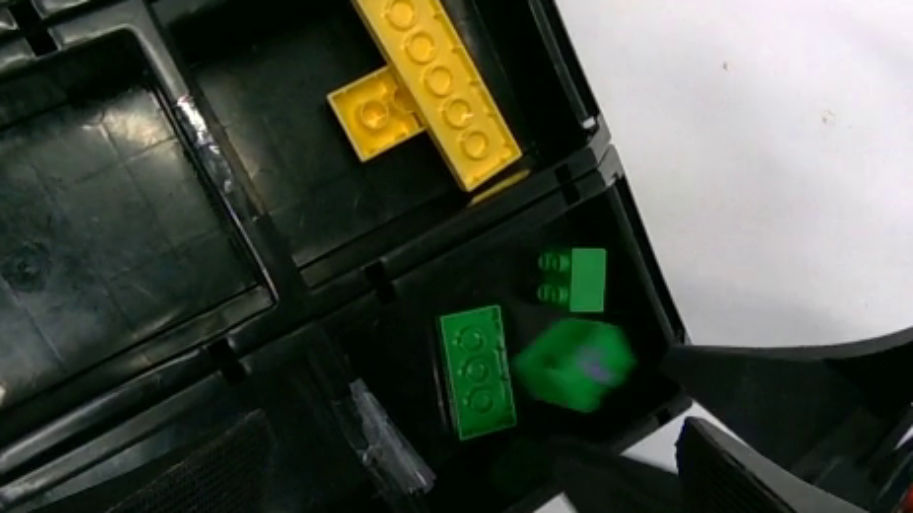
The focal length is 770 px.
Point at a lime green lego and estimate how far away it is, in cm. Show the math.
Location: (476, 360)
Edges: (469, 311), (486, 432)
Span in the image = sqrt((486 - 469)^2 + (432 - 311)^2) = 122 px
Physical span ≈ 6.1 cm
Distance = focal length * physical span / span in the image = 770 * 6.1 / 122 = 38.5 cm
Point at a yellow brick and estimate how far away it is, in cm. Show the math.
Location: (401, 8)
Edges: (410, 92), (470, 57)
Span in the image = sqrt((470 - 410)^2 + (92 - 57)^2) = 69 px
Physical span ≈ 3.1 cm
Distance = focal length * physical span / span in the image = 770 * 3.1 / 69 = 34.6 cm
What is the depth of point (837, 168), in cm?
46.9
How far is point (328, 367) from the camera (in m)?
0.283
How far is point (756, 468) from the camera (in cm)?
11.4
